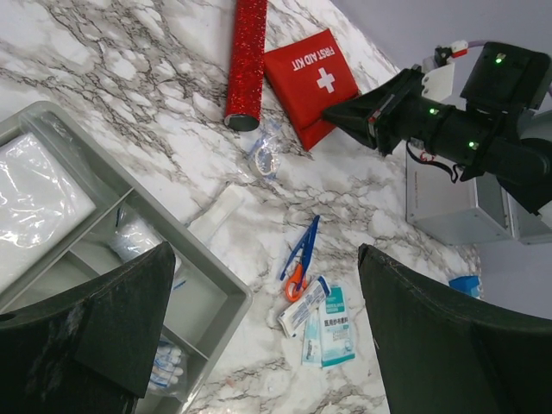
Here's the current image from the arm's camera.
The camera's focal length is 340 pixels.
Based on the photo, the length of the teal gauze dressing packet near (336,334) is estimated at 3.8 in.
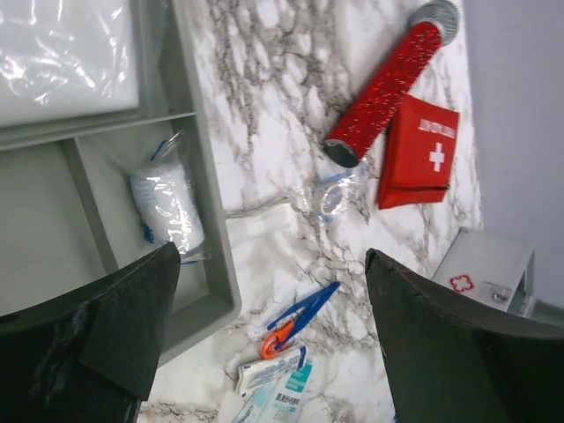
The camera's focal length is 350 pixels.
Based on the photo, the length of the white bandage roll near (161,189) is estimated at 2.3 in.
